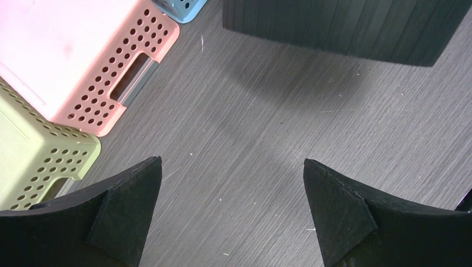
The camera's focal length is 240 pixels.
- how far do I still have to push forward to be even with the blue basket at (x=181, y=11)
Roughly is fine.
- The blue basket at (x=181, y=11): 27 cm.
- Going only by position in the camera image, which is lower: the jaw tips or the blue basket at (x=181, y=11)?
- The jaw tips are lower in the camera image.
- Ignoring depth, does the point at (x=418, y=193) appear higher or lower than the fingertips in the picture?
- In the picture, the point at (x=418, y=193) appears lower than the fingertips.
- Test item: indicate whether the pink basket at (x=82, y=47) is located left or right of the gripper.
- Going by the photo, left.
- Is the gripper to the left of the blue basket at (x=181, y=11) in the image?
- No
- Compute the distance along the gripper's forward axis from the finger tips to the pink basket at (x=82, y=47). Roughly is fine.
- 18 cm along the approach axis.
